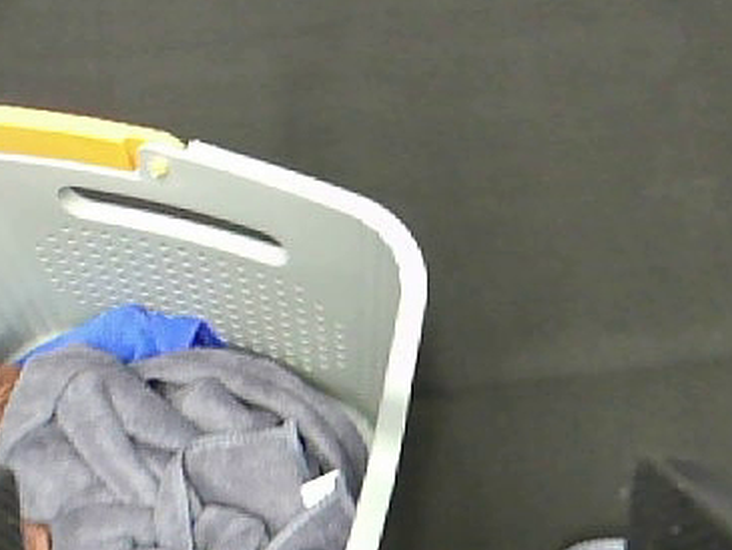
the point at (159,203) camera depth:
0.480 metres
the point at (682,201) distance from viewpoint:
0.636 metres
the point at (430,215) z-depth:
0.635 metres
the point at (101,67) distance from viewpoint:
0.710 metres
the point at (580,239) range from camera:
0.623 metres
